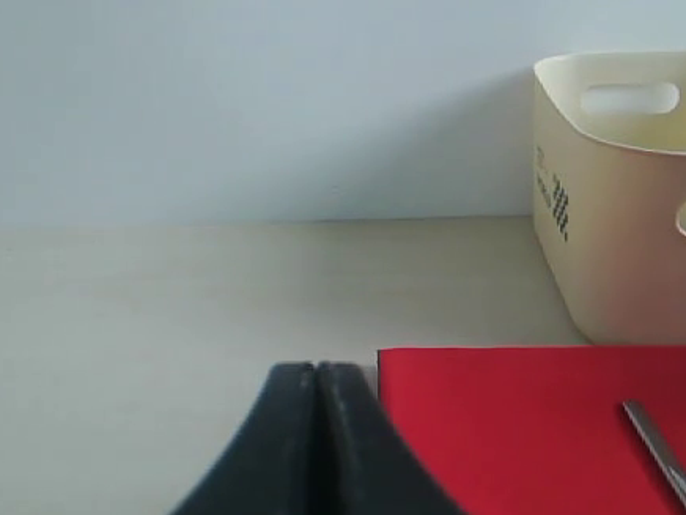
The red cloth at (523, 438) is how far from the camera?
434 mm.

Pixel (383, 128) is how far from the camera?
666 mm.

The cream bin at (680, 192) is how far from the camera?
451 mm.

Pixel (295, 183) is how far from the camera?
692 mm.

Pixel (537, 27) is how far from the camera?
626 mm.

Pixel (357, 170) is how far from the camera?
685 mm.

